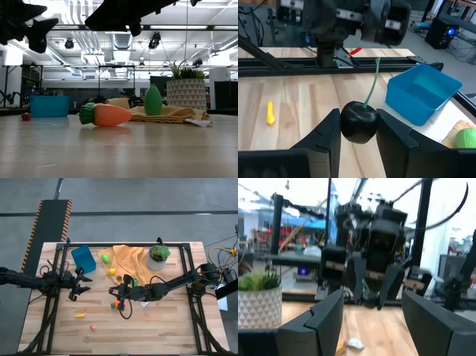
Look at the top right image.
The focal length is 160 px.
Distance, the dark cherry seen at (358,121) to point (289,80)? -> 399mm
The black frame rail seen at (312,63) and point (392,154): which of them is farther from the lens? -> the black frame rail seen at (312,63)
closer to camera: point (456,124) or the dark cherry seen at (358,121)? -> the dark cherry seen at (358,121)
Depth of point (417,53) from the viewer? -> 3001mm
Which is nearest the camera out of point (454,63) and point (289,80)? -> point (289,80)
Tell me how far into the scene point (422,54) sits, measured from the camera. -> 2992mm
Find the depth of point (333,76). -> 489mm
